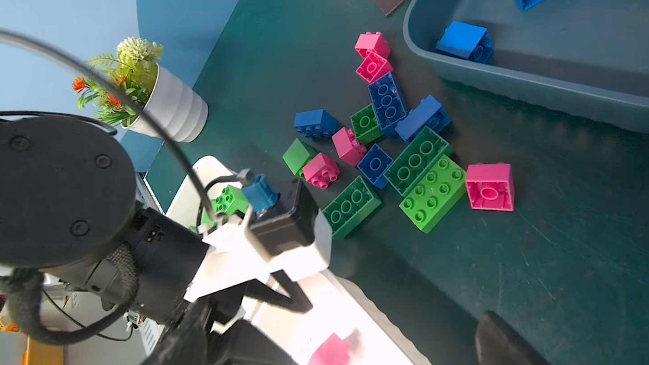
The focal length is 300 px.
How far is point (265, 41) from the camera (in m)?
0.588
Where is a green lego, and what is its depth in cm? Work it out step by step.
Pixel: (438, 191)
Edges: (411, 220), (460, 167)
Apparent size = sqrt((460 - 411)**2 + (220 - 167)**2) = 72 px
Actual size ~ 6.2 cm
Distance from the camera = focal length * actual size / apparent size = 300 * 6.2 / 72 = 25.8 cm
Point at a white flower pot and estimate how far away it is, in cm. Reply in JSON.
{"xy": [175, 107], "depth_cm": 56.3}
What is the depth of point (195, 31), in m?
0.707
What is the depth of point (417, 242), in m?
0.290
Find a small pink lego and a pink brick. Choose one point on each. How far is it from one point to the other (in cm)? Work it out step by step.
Small pink lego: at (489, 178), depth ~ 23.9 cm
Pink brick: at (351, 150), depth ~ 33.7 cm
Offset across the image ~ 10.6 cm
Depth offset = 33.7 - 23.9 = 9.8 cm
Total distance = sqrt(offset across the image**2 + depth offset**2) = sqrt(10.6**2 + 9.8**2) = 14.4 cm
